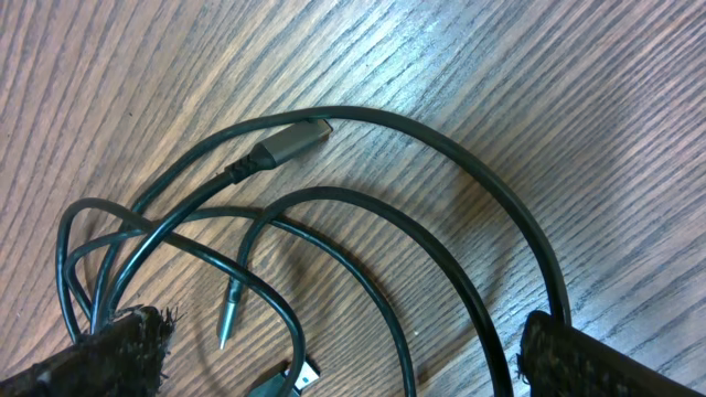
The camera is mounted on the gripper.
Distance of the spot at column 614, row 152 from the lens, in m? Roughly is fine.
0.12m.

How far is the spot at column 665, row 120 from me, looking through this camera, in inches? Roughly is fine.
5in.

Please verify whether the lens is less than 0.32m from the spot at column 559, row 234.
Yep.

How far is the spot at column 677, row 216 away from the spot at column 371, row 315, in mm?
117mm.

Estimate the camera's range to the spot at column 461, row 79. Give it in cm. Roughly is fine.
13cm.

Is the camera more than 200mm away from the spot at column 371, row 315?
Nope.

